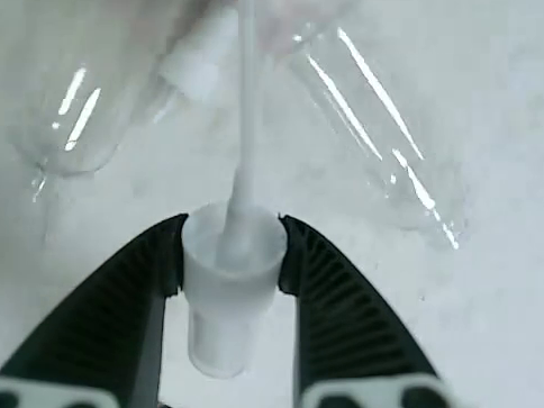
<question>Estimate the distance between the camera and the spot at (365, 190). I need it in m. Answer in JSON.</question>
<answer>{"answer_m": 0.239}</answer>
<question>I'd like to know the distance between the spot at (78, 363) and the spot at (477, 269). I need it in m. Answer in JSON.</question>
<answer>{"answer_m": 0.216}</answer>
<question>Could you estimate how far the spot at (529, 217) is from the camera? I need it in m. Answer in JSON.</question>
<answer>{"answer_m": 0.251}</answer>
